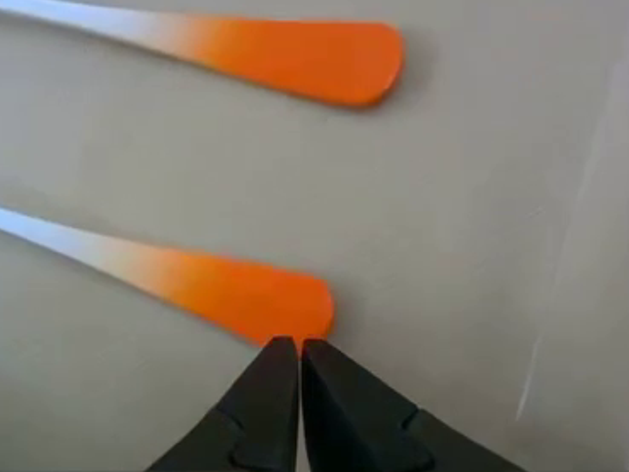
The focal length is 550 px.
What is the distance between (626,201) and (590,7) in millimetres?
43

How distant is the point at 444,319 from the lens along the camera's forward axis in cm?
11.4

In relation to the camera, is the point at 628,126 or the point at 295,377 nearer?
the point at 295,377

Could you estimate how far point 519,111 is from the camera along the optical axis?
0.400ft

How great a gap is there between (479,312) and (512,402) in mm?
18

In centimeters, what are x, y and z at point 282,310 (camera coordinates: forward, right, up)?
(11.4, -0.7, -1.6)

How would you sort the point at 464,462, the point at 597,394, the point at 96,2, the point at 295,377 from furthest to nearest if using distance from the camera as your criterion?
the point at 96,2 → the point at 597,394 → the point at 295,377 → the point at 464,462

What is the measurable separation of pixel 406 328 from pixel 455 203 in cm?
2.8

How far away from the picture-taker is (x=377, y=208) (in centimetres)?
12.0

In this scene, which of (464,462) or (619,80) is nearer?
(464,462)

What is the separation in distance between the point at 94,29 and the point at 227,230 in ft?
0.203

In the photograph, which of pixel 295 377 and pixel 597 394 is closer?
pixel 295 377

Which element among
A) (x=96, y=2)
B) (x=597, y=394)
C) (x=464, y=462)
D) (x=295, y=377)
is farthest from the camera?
(x=96, y=2)

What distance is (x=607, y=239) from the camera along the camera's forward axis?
117 millimetres

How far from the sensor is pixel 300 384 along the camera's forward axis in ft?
0.303

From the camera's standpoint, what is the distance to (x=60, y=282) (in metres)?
0.121

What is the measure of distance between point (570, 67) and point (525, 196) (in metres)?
0.030

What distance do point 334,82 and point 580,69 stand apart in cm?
5.2

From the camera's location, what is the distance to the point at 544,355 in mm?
111

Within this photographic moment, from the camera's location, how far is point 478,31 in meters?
0.126

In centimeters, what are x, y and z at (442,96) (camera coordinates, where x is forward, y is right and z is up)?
(12.4, 2.7, 3.0)

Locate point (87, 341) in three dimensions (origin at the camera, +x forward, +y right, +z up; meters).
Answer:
(0.119, -0.051, -0.024)

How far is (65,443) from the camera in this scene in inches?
4.55
